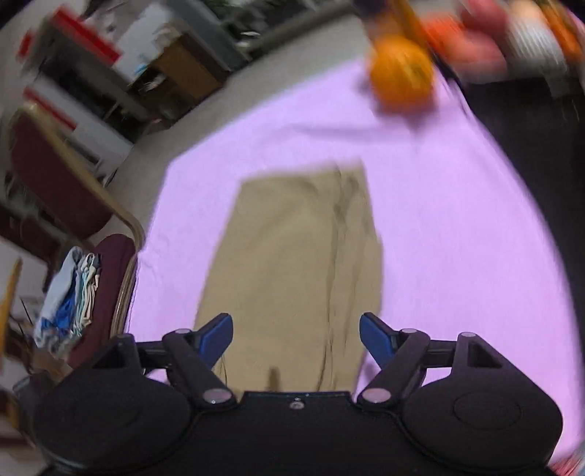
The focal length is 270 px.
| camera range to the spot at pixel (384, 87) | 26 centimetres |
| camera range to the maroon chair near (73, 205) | 50 centimetres |
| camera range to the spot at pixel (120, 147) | 286 centimetres |
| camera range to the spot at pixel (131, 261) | 51 centimetres |
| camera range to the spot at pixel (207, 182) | 47 centimetres |
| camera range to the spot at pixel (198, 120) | 179 centimetres |
